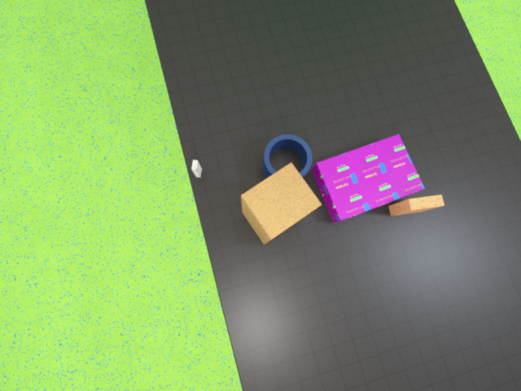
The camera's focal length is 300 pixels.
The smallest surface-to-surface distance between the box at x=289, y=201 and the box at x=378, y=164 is 6.1 cm.
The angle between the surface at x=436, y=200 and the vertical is 90°.
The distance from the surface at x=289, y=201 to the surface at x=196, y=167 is 21.9 cm.
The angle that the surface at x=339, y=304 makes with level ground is 0°.
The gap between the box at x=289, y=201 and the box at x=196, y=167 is 11.4 cm.
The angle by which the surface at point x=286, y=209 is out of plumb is 90°.
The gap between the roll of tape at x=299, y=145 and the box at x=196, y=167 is 12.8 cm.
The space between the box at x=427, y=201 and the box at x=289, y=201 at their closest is 18.9 cm.
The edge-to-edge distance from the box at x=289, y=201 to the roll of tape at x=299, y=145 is 0.6 cm.
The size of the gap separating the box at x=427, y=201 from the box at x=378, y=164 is 0.7 cm.
